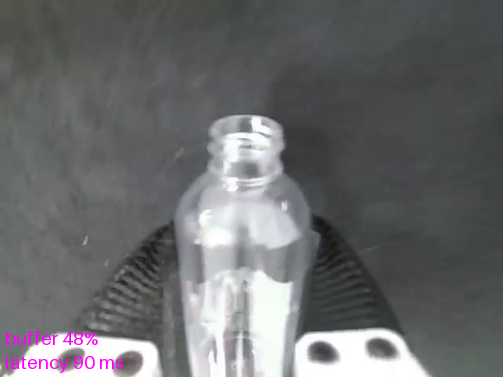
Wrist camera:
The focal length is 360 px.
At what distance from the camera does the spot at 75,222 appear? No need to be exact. Around 15 centimeters
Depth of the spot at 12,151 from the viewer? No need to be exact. Around 14 centimeters
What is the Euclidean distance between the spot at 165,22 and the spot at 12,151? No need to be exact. Around 8 centimeters
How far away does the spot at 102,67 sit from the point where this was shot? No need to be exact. Around 12 centimeters
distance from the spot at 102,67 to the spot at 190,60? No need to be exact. Around 3 centimeters
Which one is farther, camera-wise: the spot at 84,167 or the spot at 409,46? The spot at 84,167
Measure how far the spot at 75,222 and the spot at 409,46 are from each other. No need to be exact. Around 14 centimeters
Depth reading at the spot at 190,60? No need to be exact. Around 11 centimeters
